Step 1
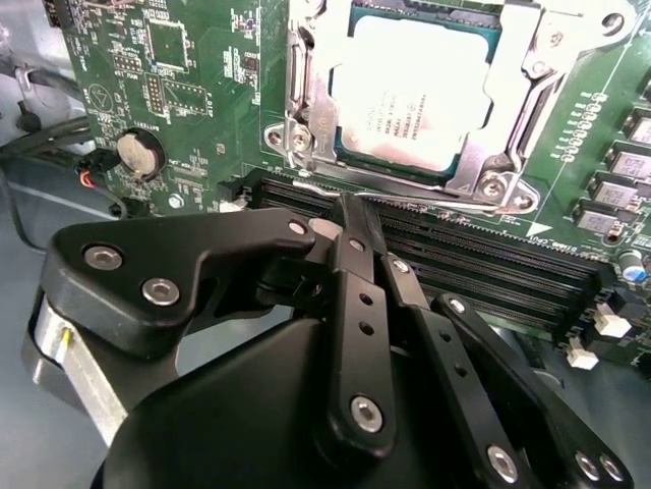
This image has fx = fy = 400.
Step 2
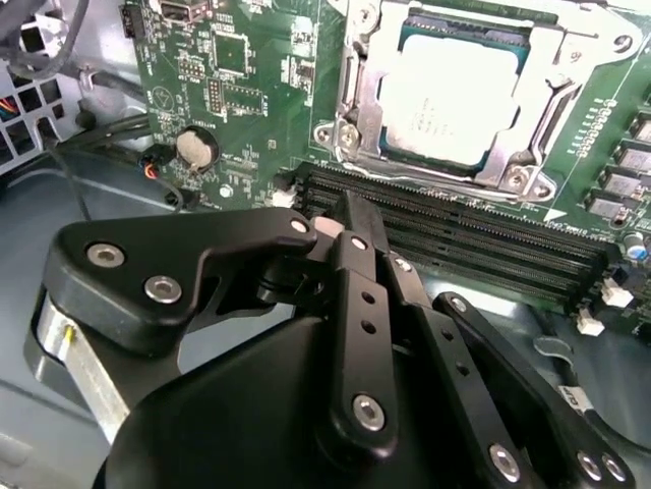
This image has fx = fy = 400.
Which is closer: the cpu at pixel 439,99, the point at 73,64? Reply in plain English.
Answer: The cpu at pixel 439,99, I think.
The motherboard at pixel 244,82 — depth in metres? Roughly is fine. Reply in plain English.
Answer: Maybe 0.18 meters.
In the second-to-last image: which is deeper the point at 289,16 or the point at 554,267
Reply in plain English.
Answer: Farther: the point at 554,267
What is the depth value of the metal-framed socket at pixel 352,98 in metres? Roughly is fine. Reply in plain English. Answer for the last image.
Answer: 0.16 meters or so.
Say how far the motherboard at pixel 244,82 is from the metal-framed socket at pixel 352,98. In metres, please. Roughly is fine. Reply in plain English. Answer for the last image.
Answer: I get 0.05 meters.
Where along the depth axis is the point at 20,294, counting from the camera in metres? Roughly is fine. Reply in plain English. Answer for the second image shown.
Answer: It's 0.19 meters away.
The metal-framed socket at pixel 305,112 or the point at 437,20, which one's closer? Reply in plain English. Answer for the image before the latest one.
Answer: It looks like the point at 437,20 is nearer.
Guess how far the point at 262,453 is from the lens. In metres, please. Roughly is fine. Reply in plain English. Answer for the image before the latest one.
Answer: It's 0.06 meters away.
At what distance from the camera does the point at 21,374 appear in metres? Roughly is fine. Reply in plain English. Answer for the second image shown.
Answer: The camera is 0.16 meters from the point at 21,374.
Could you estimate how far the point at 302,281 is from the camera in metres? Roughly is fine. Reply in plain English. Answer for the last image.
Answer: About 0.11 meters.
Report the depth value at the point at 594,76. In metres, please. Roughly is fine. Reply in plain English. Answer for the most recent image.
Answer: The camera is 0.13 meters from the point at 594,76.
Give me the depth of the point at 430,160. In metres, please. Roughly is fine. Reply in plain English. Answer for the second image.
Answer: It's about 0.17 meters away.
